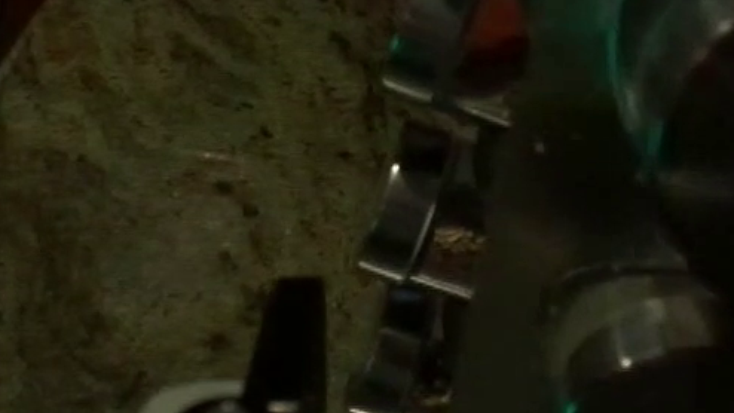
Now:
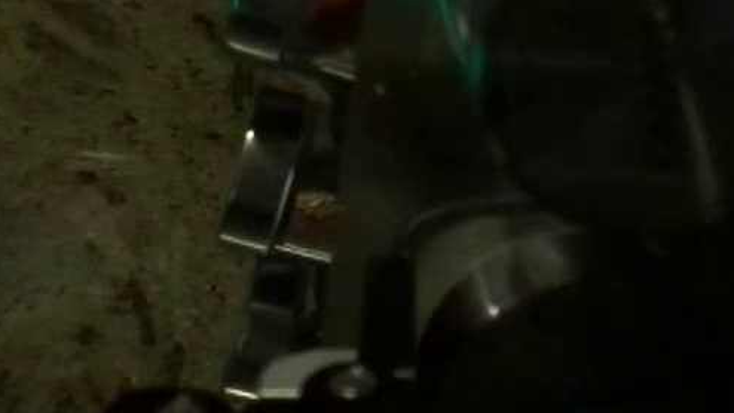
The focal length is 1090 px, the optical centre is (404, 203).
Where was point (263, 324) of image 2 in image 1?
[390, 348]
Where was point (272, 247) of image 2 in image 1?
[407, 277]
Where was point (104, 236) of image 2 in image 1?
[238, 247]
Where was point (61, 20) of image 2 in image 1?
[204, 33]
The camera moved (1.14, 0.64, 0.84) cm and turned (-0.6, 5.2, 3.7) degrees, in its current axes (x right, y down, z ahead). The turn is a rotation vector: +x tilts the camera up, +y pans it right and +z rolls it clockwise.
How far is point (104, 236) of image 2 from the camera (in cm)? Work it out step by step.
Match in image 1: (238, 247)
Lens distortion: small
Corrected for the turn = (238, 247) rotated by (0.6, -5.2, -3.7) degrees = (138, 250)
Parallax in x = 138 - 104 = 34 px
Pixels from centre = 138 - 404 = -266 px
Depth = (focal length * move right - pixels from centre * move ahead) / parallax = (1090 * 1.14 - (-266) * 0.84) / 34 = (1242.6 - (-223.44)) / 34 = 1466.04 / 34 = 43.1 cm
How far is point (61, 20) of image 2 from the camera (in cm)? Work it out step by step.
Match in image 1: (204, 33)
Lens distortion: small
Corrected for the turn = (204, 33) rotated by (0.6, -5.2, -3.7) degrees = (88, 34)
Parallax in x = 88 - 61 = 27 px
Pixels from centre = 88 - 404 = -316 px
Depth = (focal length * move right - pixels from centre * move ahead) / parallax = (1090 * 1.14 - (-316) * 0.84) / 27 = (1242.6 - (-265.44)) / 27 = 1508.04 / 27 = 55.9 cm
